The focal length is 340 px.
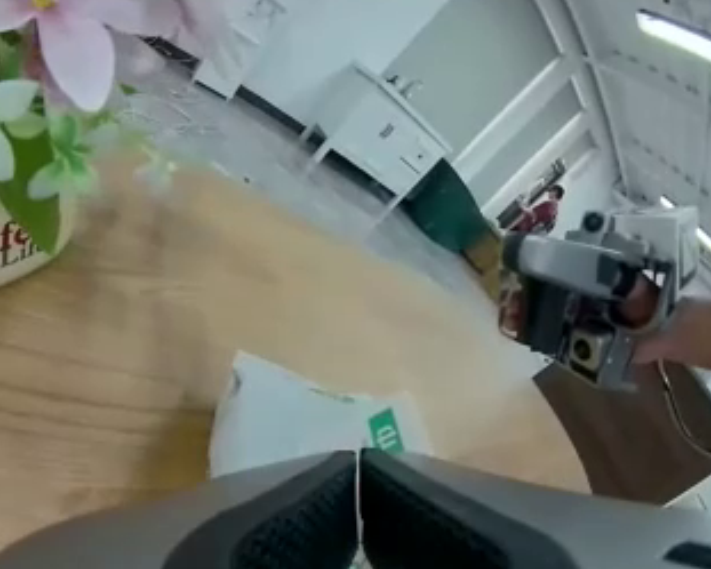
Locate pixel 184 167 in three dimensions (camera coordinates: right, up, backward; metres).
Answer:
(-0.173, 0.118, -0.317)

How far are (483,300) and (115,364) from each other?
3.433 m

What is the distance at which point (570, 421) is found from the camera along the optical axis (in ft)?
2.444

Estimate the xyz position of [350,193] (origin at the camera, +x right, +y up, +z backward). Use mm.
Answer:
(-36, 717, -2627)

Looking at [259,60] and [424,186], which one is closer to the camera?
[259,60]

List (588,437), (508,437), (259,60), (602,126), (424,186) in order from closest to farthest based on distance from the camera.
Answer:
(508,437)
(588,437)
(259,60)
(424,186)
(602,126)

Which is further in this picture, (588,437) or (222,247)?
(588,437)

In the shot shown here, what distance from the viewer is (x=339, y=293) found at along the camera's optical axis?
35.2cm

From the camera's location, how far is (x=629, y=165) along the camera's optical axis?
4217 mm

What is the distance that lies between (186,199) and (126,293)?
132 millimetres

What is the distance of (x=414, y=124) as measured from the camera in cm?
262.2

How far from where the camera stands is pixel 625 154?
3933 mm

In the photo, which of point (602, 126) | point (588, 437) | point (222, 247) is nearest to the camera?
point (222, 247)

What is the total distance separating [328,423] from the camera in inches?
6.45

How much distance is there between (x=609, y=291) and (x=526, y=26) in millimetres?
3945

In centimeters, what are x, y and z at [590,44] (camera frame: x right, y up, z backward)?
(246.7, 253.4, -274.5)

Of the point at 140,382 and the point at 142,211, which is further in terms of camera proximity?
the point at 142,211

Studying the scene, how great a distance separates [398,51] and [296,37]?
0.890 meters

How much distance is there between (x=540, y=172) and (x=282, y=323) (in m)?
5.111

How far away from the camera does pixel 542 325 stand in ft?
0.831

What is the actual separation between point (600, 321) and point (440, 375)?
188 mm

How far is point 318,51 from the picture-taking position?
2.398m

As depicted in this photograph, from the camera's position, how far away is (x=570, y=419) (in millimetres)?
747
